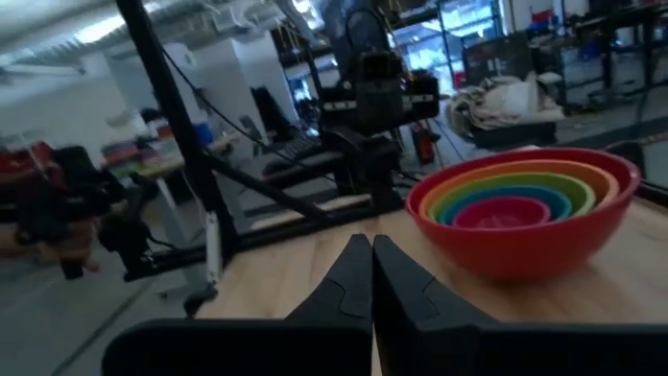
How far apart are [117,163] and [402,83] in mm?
1892

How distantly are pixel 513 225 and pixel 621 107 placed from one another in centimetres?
411.7

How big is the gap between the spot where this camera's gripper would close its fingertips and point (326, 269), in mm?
478

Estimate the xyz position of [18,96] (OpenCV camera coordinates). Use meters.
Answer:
(-3.293, -0.965, 3.477)

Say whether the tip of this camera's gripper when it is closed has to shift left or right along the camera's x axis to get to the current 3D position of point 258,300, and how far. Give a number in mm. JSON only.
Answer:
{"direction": "left", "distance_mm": 135}

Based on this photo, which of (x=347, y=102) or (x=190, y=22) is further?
(x=190, y=22)

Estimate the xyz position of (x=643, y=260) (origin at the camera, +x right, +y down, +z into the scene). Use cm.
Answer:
(34.5, 8.0, 37.6)

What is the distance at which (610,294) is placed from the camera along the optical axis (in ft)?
1.134

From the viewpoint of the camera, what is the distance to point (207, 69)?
4.520 meters

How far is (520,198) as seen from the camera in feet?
1.516

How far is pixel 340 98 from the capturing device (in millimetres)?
550

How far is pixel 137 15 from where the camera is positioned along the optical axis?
608 mm

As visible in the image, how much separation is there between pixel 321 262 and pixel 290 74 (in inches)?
176.59

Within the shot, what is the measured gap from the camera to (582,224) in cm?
31.7

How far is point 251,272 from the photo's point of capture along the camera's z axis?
2.126ft

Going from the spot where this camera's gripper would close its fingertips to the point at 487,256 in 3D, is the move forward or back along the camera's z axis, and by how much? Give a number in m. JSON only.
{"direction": "forward", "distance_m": 0.250}

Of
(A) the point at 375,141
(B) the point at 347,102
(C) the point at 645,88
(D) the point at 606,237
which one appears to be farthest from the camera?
(C) the point at 645,88

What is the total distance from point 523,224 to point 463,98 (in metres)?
2.006

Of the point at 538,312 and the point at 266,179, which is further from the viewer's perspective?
the point at 266,179

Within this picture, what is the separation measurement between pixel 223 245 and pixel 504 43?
2528 mm

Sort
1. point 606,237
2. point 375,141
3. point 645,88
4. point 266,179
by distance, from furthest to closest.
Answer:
point 645,88, point 266,179, point 375,141, point 606,237

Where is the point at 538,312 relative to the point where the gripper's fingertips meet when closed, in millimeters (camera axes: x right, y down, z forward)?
(200, 110, 240)

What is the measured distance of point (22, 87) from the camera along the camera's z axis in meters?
3.482

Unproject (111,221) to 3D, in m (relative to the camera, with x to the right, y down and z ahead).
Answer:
(-0.503, 0.072, 0.751)

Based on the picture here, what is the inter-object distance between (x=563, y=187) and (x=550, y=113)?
2007mm

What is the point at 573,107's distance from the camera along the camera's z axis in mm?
3601

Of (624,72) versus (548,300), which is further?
(624,72)
